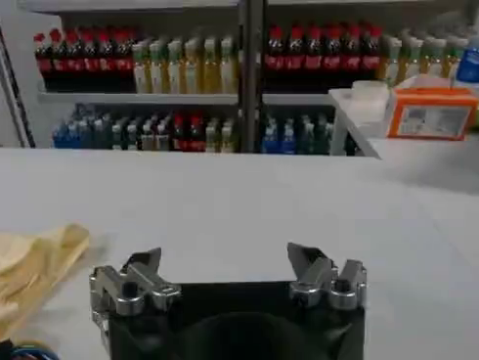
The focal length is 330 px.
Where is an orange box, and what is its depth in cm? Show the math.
Location: (430, 112)
Endpoints: (431, 139), (432, 87)
Span in pixels = sqrt((432 - 431)**2 + (139 - 87)**2) = 52 px
Actual span ~ 10.6 cm
Distance from the camera = focal length * actual span / span in pixels = 330 * 10.6 / 52 = 67.3 cm
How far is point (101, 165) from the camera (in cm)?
59.4
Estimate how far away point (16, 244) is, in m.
0.39
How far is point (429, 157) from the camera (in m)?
0.60
